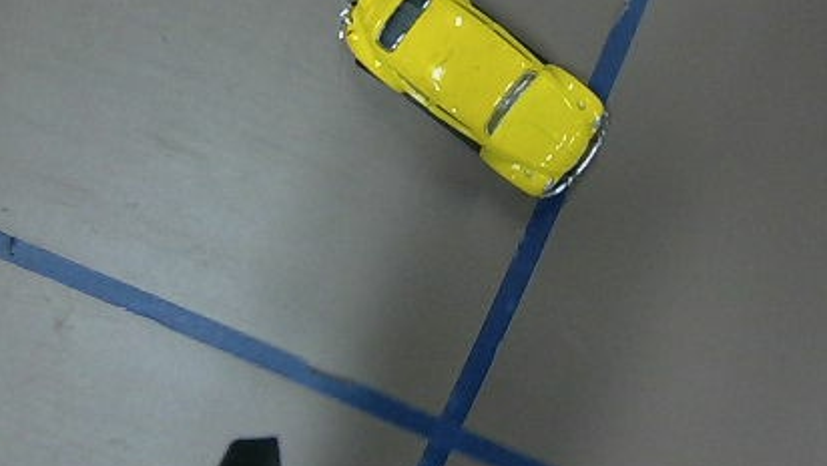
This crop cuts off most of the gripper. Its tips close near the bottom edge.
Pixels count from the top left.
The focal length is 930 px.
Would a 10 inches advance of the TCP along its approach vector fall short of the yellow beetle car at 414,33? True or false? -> false
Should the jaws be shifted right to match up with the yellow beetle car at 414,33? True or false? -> false
